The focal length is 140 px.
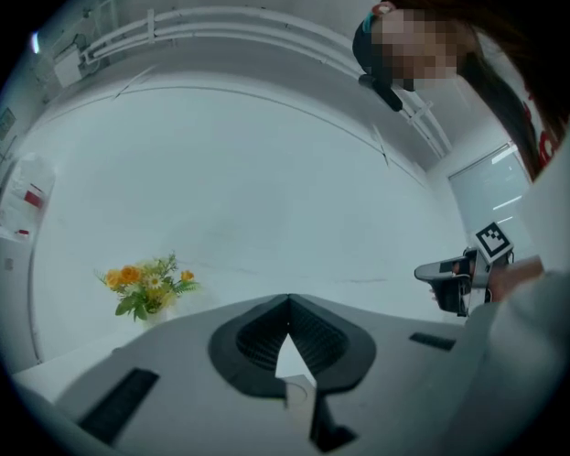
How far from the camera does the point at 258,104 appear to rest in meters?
0.693

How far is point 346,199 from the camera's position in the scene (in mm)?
669

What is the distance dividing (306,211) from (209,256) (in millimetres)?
399

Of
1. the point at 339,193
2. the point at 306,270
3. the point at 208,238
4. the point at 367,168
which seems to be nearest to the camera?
the point at 208,238

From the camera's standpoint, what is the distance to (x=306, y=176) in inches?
24.59

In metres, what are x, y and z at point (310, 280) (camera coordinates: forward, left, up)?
(0.490, -0.095, -0.196)

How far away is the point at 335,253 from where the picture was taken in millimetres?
559

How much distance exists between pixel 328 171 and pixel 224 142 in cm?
53.1

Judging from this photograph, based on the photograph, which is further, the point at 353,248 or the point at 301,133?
the point at 301,133

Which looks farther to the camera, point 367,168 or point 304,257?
point 367,168

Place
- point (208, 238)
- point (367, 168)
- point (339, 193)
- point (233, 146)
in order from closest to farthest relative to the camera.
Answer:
point (208, 238) < point (233, 146) < point (339, 193) < point (367, 168)

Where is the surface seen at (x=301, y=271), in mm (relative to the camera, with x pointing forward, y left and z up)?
(489, -60, -159)

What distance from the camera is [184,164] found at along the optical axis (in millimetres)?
456

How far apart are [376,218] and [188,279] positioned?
0.895m

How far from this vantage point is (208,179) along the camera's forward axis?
18.56 inches

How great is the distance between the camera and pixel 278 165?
0.592 meters

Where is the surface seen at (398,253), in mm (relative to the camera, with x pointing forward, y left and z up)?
(711, -707, -157)

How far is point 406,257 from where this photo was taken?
2.407 feet

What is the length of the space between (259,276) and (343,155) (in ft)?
2.792

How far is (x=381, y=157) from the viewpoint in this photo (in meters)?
0.987

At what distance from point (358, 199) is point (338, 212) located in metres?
0.195

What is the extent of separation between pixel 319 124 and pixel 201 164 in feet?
2.681

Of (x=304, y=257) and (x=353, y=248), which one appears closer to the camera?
(x=304, y=257)
